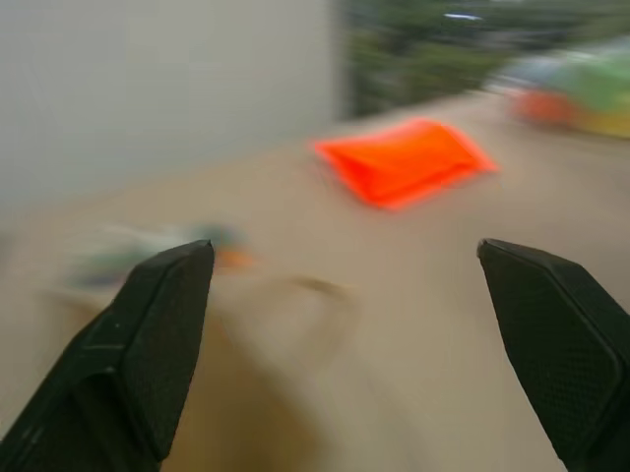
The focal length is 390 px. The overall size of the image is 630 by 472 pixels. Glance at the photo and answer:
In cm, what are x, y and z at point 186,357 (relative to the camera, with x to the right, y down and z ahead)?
(-2.6, 2.5, 7.9)

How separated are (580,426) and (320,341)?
0.668 feet

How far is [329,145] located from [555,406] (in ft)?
1.43

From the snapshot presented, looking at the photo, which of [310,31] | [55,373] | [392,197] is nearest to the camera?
[55,373]

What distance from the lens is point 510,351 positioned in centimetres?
8.7

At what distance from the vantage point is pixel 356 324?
270mm

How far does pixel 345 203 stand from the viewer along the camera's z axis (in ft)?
1.33

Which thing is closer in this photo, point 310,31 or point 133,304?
point 133,304

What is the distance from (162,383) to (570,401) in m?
0.07

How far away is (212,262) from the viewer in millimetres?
100

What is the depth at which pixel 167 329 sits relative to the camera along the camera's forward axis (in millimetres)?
70

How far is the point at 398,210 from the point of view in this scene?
391 millimetres

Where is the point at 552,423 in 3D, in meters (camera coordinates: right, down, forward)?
(0.044, 0.034, 0.071)

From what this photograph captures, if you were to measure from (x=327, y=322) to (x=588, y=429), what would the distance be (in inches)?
8.46

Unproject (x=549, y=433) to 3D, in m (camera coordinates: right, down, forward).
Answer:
(0.044, 0.037, 0.072)

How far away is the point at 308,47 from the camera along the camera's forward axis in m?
0.81

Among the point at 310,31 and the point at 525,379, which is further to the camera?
the point at 310,31

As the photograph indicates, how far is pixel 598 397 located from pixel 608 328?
1.1cm

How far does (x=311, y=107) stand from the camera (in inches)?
33.35

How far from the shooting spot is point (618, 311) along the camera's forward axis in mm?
64

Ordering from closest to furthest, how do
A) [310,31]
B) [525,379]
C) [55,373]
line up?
[55,373], [525,379], [310,31]

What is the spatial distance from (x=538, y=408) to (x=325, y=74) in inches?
33.62

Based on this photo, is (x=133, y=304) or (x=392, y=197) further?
(x=392, y=197)
